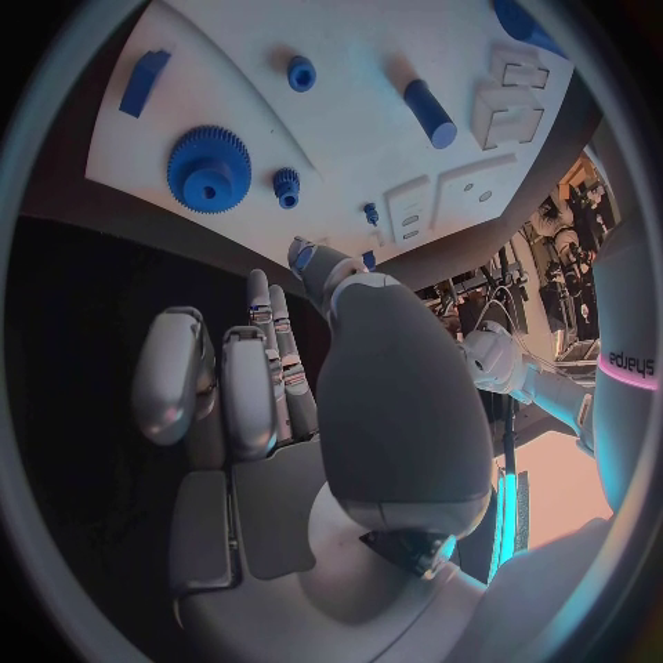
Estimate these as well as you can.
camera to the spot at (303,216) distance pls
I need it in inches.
Around 7.2 inches.

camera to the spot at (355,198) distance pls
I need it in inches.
Around 7.0 inches.

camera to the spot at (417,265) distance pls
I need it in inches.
Around 15.8 inches.

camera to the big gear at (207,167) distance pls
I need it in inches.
Around 3.3 inches.

